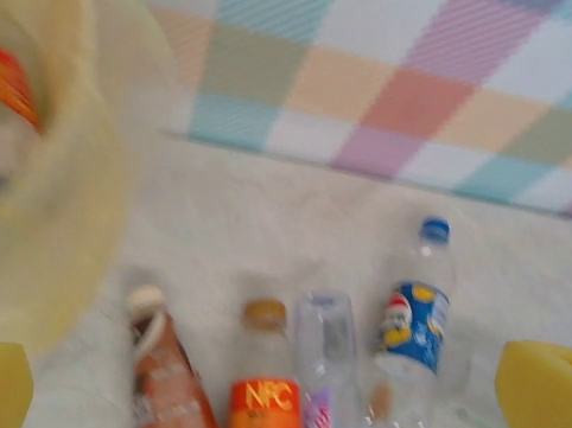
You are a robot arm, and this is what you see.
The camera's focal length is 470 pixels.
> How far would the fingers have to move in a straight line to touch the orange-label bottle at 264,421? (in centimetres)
29.5 centimetres
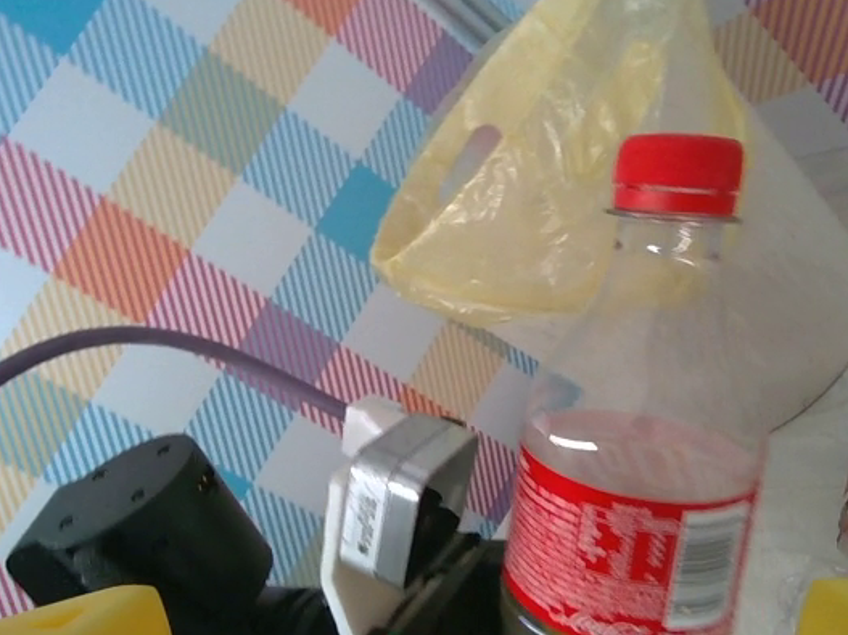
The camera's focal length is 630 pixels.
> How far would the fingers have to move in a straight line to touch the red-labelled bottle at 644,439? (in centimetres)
7.3 centimetres
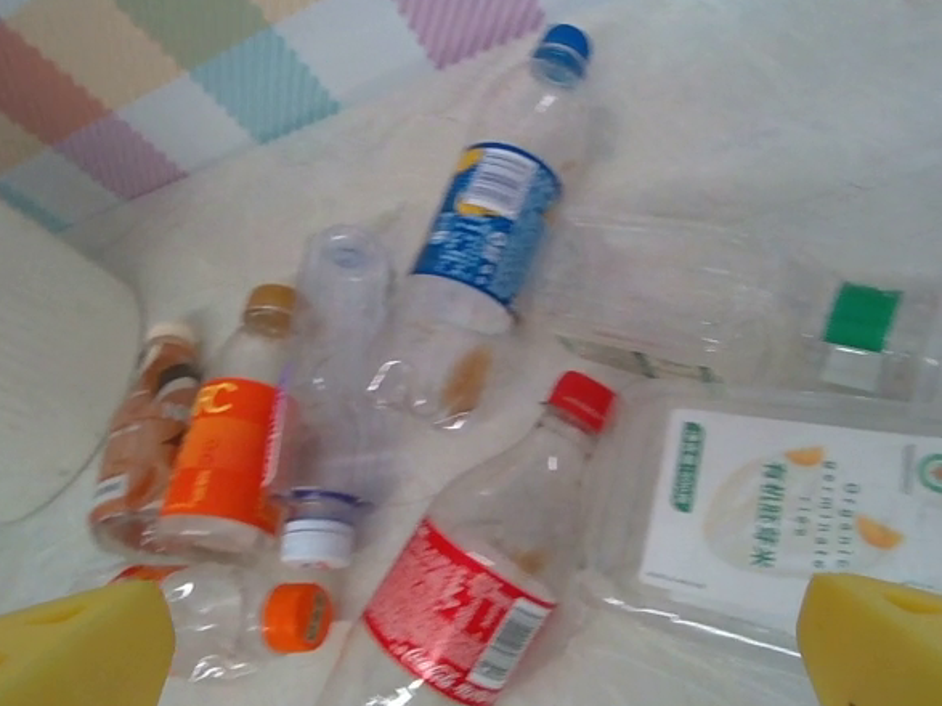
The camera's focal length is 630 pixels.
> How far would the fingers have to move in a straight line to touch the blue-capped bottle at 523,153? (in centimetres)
25.4 centimetres
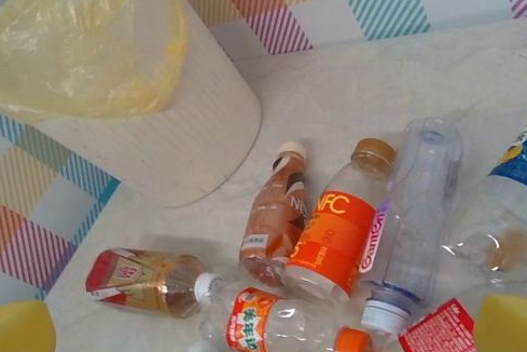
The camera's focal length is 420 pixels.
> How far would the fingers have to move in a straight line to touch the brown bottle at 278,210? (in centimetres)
30.9 centimetres
